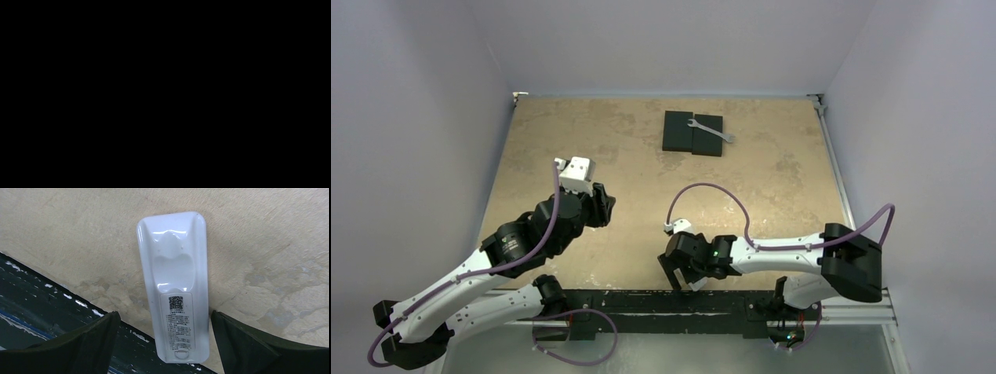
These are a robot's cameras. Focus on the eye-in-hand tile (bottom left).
- end effector to the black rail at 39,300 axial: 0.8 inches.
- hand lateral shift for the black rail at 39,300: Left 5.0 inches.
- L/R offset to the remote control at 176,285: Right 0.3 inches.
